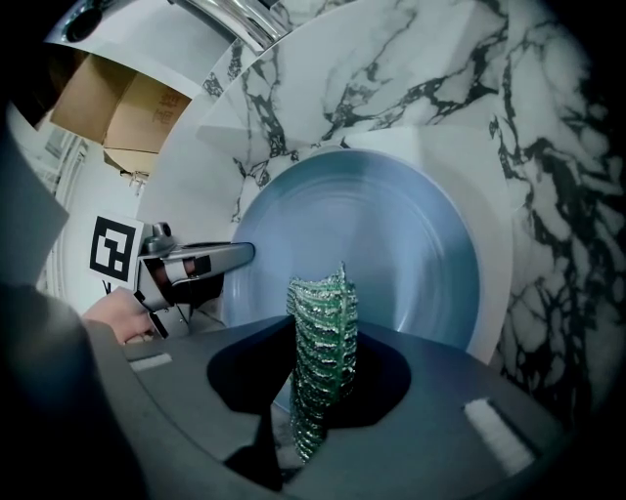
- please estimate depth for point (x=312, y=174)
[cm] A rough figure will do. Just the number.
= 14
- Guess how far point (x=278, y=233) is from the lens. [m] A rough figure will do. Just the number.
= 0.18
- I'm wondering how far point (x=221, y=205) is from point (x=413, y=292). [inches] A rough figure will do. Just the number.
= 13
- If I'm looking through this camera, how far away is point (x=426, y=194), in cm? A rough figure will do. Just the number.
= 8
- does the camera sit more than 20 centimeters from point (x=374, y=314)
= Nope.
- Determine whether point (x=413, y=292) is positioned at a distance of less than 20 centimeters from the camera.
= Yep.
